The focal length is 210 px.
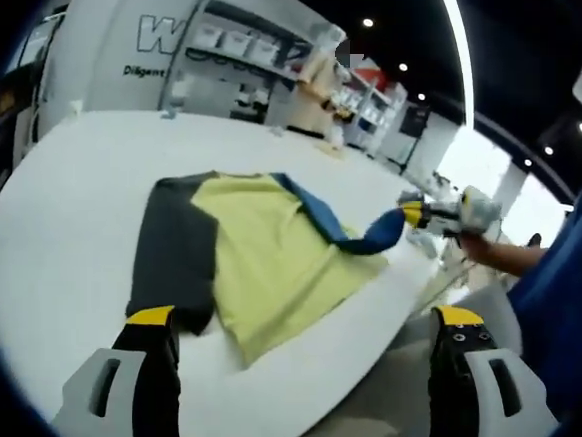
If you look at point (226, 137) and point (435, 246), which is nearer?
point (435, 246)

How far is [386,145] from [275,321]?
215.66 inches

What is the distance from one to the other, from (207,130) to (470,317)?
915 mm

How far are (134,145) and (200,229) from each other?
0.42 m

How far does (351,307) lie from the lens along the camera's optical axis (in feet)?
0.94

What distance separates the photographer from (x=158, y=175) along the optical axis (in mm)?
385

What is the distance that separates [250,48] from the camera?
5.645 feet

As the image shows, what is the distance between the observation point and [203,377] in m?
0.14

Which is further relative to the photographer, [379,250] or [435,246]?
[435,246]

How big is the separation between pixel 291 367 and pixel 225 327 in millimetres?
82

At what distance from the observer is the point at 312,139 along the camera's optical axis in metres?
1.47

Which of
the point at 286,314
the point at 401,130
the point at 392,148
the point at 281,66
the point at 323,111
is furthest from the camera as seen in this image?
the point at 392,148

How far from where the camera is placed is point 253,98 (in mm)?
2297

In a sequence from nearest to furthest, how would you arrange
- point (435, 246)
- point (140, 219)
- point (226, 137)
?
point (140, 219) → point (435, 246) → point (226, 137)

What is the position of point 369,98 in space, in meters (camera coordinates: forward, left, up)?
(3.408, -1.469, 2.306)

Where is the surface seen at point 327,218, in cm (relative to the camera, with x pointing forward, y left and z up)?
(43.8, -7.6, 0.0)

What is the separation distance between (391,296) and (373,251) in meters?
0.09

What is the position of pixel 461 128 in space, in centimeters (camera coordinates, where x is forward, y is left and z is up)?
(375.8, -430.9, 231.8)

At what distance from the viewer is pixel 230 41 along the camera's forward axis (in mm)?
1538

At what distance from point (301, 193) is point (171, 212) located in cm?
28.5

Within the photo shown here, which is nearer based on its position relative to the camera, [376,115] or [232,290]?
[232,290]

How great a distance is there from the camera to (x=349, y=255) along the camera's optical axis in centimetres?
39.2

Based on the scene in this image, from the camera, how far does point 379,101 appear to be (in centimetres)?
376.7
